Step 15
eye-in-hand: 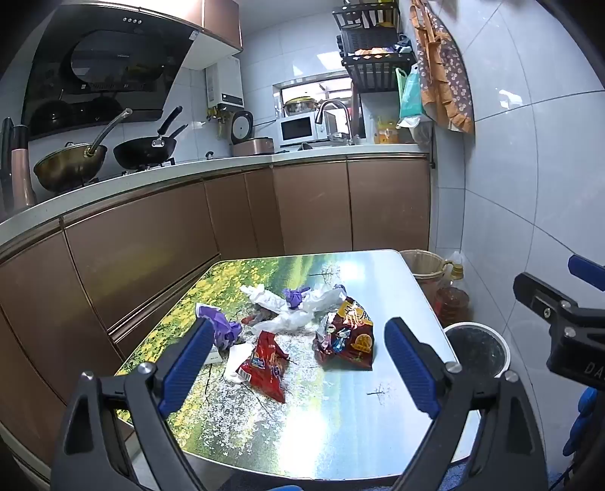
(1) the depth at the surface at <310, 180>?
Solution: 128.2cm.
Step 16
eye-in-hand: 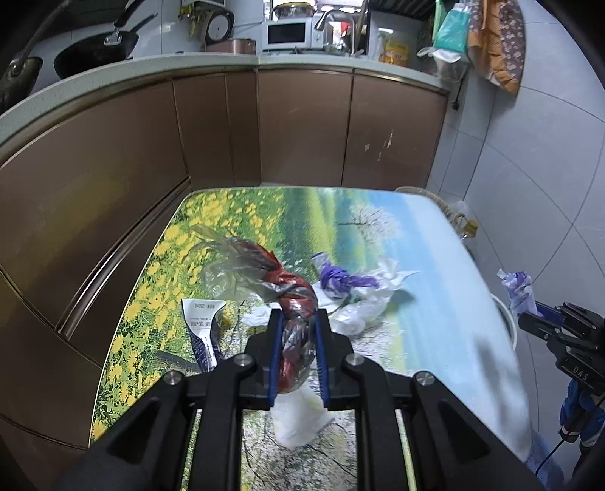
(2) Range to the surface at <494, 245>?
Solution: 62.2cm.
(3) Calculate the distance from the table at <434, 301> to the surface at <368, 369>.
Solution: 28.0cm.
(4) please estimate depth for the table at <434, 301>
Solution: 28.8cm.
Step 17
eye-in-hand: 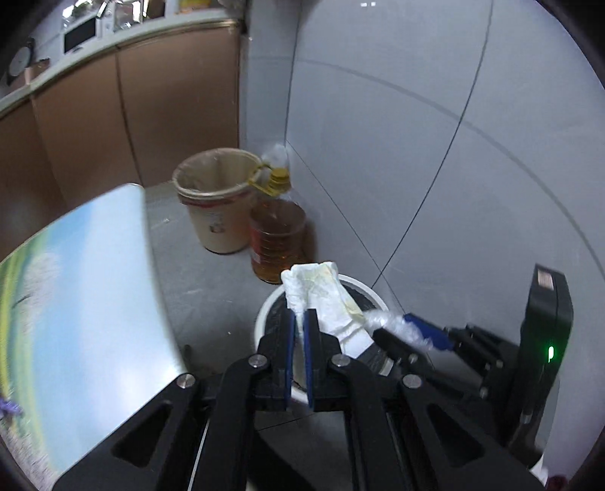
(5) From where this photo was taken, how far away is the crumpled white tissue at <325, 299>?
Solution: 14.3cm.
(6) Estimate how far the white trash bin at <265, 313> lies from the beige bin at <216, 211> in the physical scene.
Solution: 35.3cm.
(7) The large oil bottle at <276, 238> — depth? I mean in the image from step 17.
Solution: 57.7cm.
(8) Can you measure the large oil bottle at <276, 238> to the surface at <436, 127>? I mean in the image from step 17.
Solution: 43.9cm.
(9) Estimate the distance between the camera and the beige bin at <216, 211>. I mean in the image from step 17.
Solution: 59.9cm.
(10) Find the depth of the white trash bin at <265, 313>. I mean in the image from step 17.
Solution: 37.8cm.
